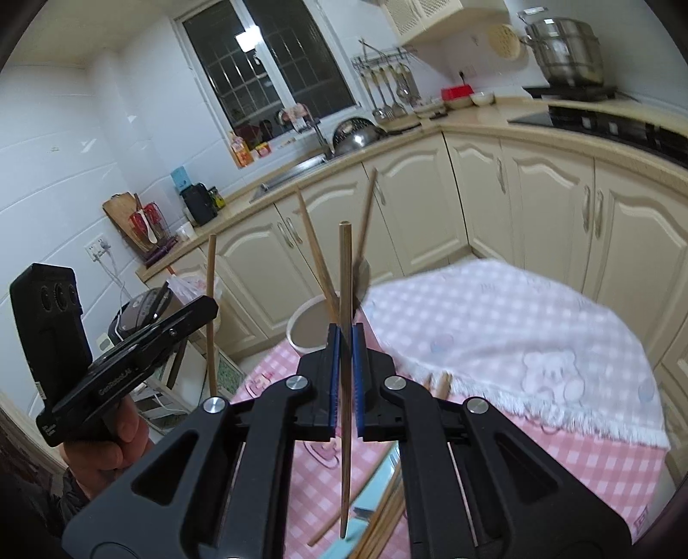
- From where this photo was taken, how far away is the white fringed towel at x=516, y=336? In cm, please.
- 25.5 cm.
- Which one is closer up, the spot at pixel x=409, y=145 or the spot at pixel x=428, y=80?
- The spot at pixel x=409, y=145.
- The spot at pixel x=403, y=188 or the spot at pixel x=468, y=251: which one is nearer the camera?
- The spot at pixel x=403, y=188.
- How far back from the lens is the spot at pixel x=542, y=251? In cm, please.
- 80.4 cm.
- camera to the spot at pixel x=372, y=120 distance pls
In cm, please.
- 154.9 cm.
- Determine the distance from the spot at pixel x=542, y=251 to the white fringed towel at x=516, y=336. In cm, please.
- 78.1 cm.
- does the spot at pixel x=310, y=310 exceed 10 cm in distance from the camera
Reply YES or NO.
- YES.
